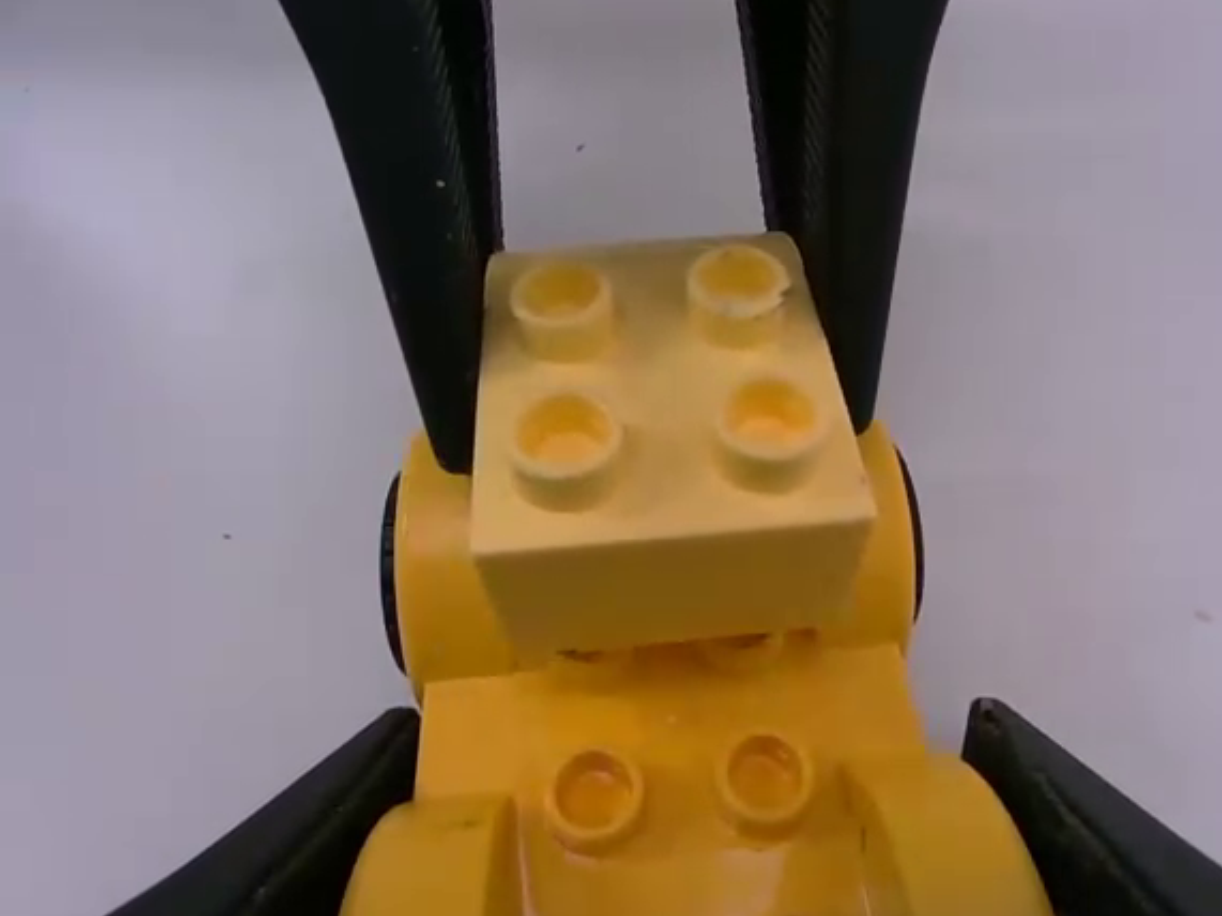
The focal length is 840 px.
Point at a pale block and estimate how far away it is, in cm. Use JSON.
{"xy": [666, 544], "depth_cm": 6.9}
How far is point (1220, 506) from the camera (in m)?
0.127
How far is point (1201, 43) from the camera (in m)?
0.223
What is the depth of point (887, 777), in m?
0.075
